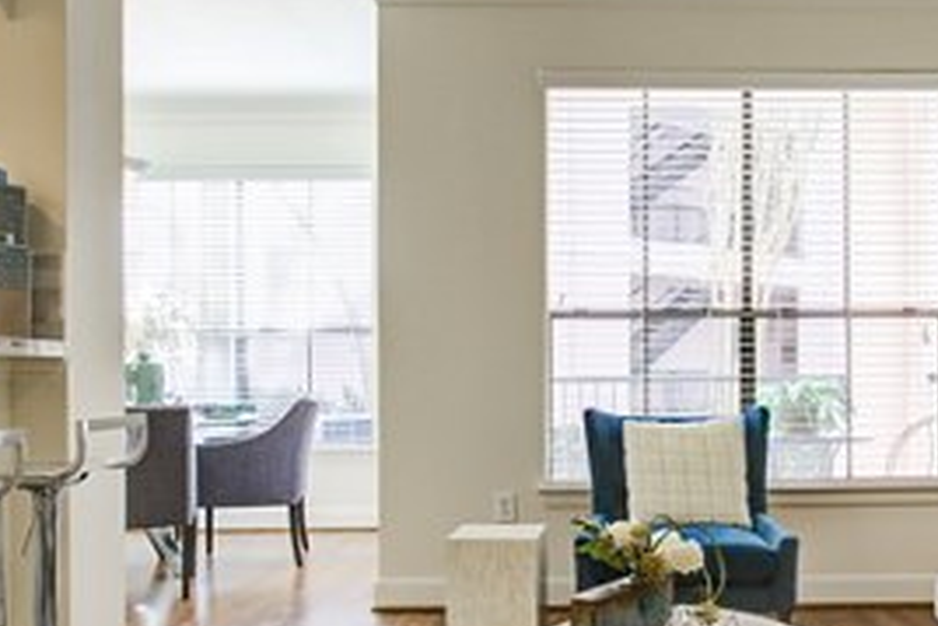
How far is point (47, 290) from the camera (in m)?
2.855
